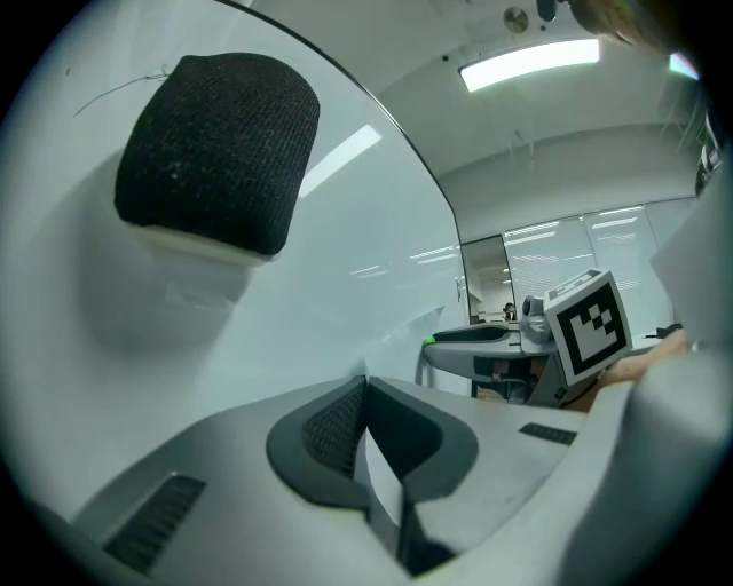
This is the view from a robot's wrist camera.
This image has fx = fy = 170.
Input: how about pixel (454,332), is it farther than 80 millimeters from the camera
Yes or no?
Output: yes
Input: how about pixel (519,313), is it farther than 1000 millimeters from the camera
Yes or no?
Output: yes
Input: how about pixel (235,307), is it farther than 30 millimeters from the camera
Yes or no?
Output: yes
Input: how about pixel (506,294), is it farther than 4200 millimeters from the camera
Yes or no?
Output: no
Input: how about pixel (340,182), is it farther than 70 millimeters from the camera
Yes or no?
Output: yes
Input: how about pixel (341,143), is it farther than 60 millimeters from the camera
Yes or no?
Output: yes
